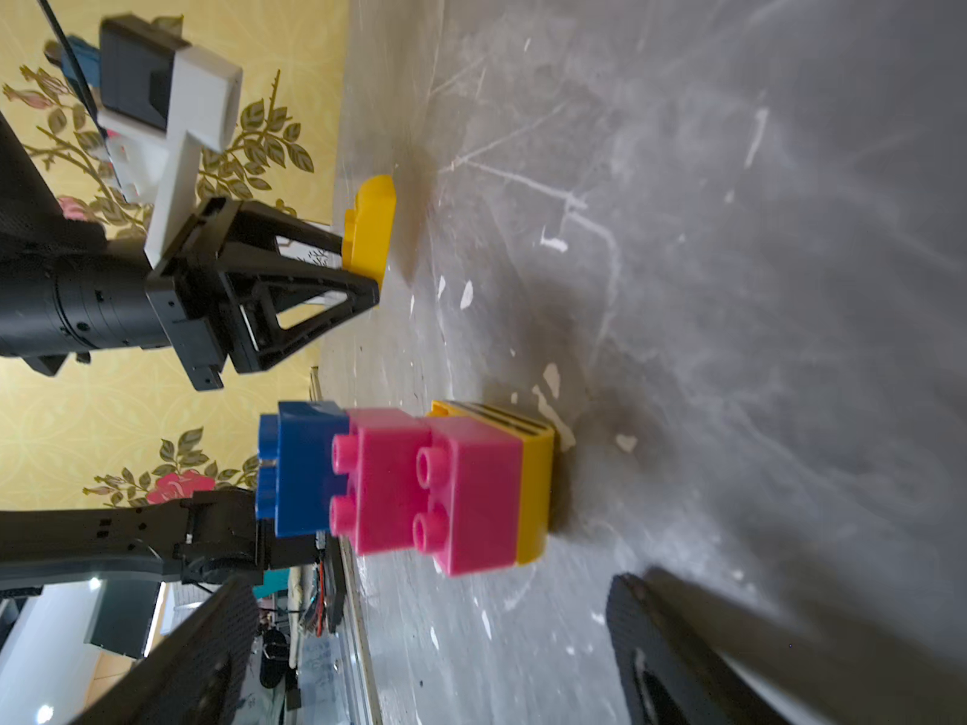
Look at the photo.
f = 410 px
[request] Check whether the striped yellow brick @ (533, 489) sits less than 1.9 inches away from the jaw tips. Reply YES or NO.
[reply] YES
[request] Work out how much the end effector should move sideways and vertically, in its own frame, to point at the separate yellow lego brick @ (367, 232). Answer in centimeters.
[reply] The gripper should go 3.1 centimeters to the left and 5.1 centimeters up.
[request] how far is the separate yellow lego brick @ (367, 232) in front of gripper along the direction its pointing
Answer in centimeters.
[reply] Close to 15.0 centimeters.
